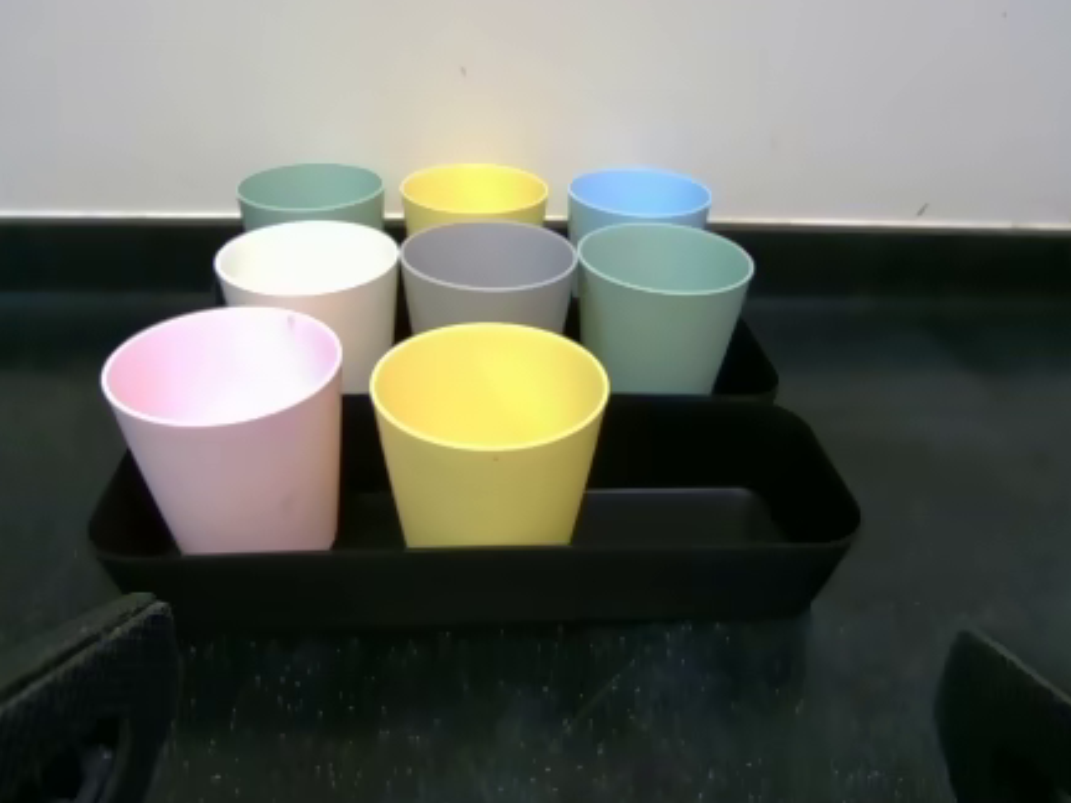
Give me the direct distance from the black tray @ (717, 524) to the pink cup @ (221, 382). Measure in inches. A rough figure will do. 8
Tell me which of the pink cup @ (221, 382) and the black tray @ (717, 524) sits nearer to the lens. pink cup
Does the yellow cup @ (492, 390) fit in 1.1 inches of space side to side? No.
